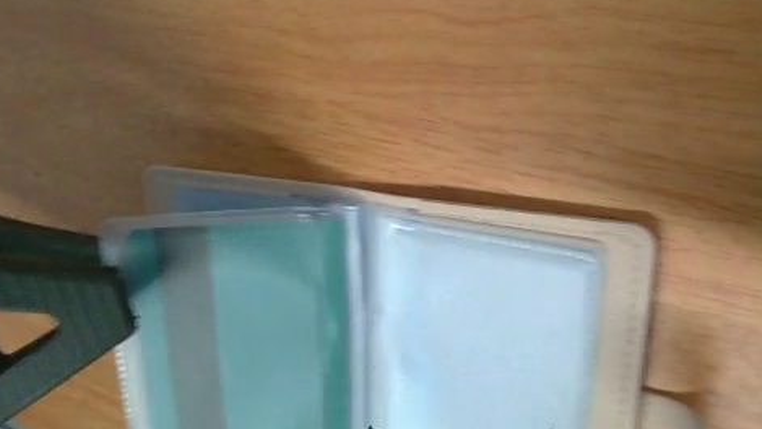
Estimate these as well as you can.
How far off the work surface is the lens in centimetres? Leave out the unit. 14.2
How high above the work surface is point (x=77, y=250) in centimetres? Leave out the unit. 4.7
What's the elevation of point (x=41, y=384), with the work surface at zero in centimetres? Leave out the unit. 7.0
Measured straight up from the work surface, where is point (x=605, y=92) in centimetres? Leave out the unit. 0.0
